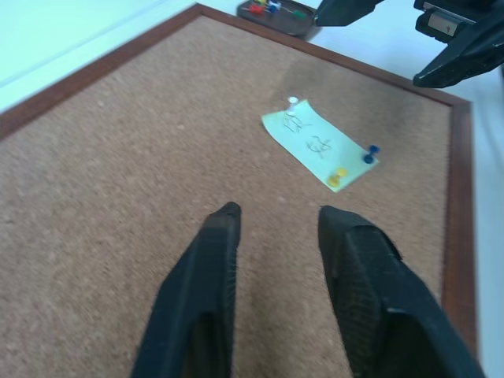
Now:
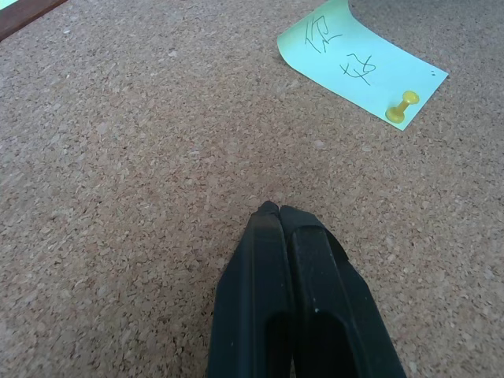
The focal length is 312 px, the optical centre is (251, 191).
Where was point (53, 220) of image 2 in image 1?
[99, 243]
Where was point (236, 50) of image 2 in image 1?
[226, 127]
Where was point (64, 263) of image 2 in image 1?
[109, 273]
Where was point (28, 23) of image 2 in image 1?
[72, 95]
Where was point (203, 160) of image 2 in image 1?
[202, 207]
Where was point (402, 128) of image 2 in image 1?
[337, 191]
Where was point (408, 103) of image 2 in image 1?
[339, 175]
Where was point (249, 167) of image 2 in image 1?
hidden
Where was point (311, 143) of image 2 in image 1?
[276, 198]
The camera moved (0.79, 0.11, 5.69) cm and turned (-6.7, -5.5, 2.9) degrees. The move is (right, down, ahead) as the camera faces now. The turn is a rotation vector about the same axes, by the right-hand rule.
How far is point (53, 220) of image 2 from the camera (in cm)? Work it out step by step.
Same point in image 1: (99, 243)
Lens distortion: small
Corrected for the turn = (99, 243) rotated by (6.7, 5.5, -2.9) degrees = (138, 211)
Disparity in x = 138 - 53 = 85 px
Pixels from centre = 138 - 251 = -113 px
Depth = (focal length * move right - pixels from centre * move ahead) / disparity = (312 * 0.79 - (-113) * 5.69) / 85 = (246.48 - (-642.97)) / 85 = 889.45 / 85 = 10.5 cm
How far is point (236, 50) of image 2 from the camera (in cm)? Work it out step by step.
Same point in image 1: (226, 127)
Lens distortion: small
Corrected for the turn = (226, 127) rotated by (6.7, 5.5, -2.9) degrees = (251, 89)
Disparity in y = 89 - 50 = 39 px
Pixels from centre = 89 - 191 = -102 px
Depth = (focal length * move down - pixels from centre * move ahead) / disparity = (312 * 0.11 - (-102) * 5.69) / 39 = (34.32 - (-580.38)) / 39 = 614.7 / 39 = 15.8 cm
